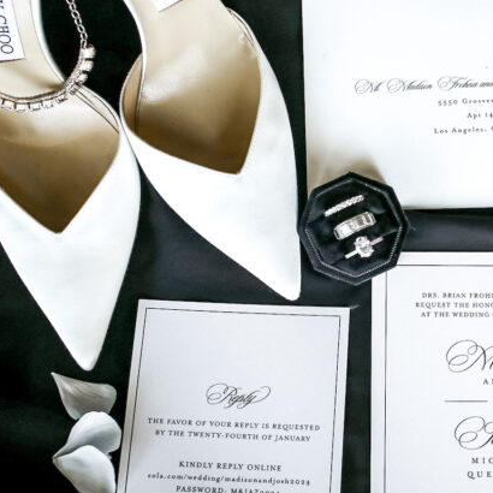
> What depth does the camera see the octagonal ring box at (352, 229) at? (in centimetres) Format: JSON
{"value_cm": 49.4}
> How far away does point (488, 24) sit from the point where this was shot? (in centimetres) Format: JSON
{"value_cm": 52.5}
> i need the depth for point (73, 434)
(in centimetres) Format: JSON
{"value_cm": 49.1}
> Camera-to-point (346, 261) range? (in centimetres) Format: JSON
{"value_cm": 49.6}
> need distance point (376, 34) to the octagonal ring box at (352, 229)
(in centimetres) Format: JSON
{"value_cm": 10.5}
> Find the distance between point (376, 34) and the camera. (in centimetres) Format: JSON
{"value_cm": 52.5}
